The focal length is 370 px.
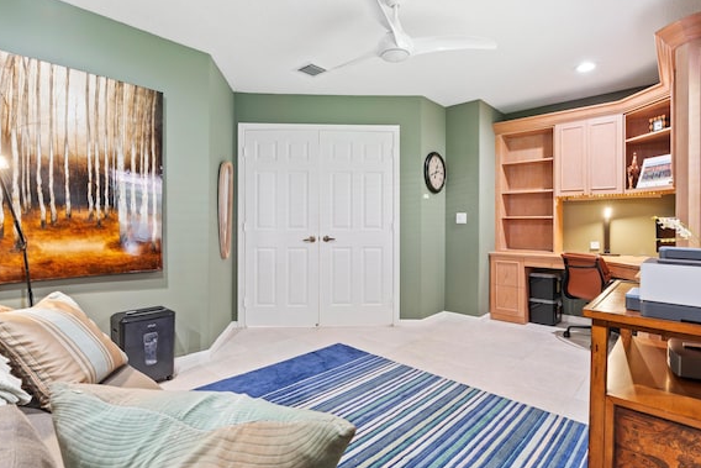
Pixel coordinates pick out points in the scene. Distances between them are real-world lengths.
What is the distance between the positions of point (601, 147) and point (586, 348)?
2121 millimetres

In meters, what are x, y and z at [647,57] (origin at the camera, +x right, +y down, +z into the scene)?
(2.62, -1.56, 3.23)

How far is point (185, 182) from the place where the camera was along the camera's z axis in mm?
3087

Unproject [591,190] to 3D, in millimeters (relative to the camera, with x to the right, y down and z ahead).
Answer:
(2629, -468, 3963)

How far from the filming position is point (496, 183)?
473cm

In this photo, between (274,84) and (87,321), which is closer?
(87,321)

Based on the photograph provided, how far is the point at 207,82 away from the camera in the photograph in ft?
10.6

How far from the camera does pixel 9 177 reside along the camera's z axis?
7.19ft

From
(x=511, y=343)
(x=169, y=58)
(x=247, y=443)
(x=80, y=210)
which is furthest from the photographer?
(x=511, y=343)

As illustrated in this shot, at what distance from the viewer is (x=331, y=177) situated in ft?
13.9

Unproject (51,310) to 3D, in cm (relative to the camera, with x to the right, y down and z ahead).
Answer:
(-126, 32, 156)

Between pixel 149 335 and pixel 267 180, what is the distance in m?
2.10

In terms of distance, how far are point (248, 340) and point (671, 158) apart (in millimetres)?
4147

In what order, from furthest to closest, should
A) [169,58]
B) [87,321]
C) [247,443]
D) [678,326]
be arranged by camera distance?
[169,58]
[87,321]
[678,326]
[247,443]

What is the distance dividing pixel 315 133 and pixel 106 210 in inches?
89.6

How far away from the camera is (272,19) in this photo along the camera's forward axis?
271 cm

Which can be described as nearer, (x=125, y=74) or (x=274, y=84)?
(x=125, y=74)

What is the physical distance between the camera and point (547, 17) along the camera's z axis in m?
2.62

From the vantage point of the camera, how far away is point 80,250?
2.49 metres

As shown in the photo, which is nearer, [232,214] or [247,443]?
[247,443]

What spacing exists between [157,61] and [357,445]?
307cm

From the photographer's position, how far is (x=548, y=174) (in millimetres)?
4580

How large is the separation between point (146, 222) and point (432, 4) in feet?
8.41
